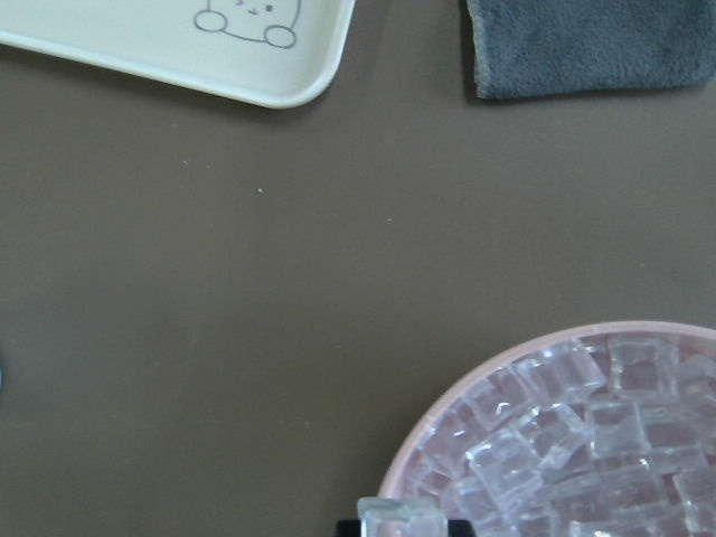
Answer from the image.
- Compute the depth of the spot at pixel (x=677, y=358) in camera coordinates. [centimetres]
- 20.5cm
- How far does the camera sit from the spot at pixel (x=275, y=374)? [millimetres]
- 294mm
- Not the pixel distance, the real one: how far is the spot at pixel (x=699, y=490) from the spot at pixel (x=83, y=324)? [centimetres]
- 32.6cm
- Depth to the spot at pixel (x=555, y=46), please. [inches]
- 10.5in
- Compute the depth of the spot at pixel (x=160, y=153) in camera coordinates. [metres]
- 0.299m
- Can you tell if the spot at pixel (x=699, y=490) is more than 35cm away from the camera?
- No
